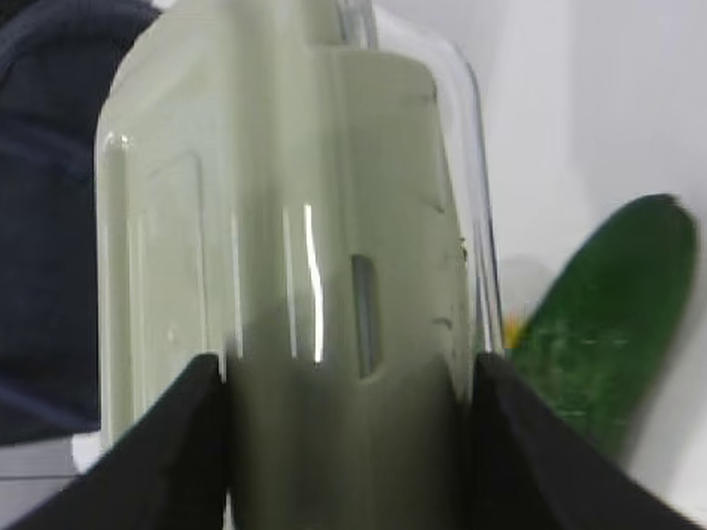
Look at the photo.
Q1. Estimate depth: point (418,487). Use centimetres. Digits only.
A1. 10

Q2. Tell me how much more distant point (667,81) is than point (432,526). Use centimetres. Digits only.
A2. 14

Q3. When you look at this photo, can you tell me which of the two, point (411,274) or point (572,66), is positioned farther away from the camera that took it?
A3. point (572,66)

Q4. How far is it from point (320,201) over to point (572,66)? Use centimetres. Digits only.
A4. 21

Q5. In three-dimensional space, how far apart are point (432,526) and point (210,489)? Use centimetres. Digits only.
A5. 3

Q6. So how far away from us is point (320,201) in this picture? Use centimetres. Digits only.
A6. 10

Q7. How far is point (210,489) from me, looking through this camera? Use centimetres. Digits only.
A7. 10

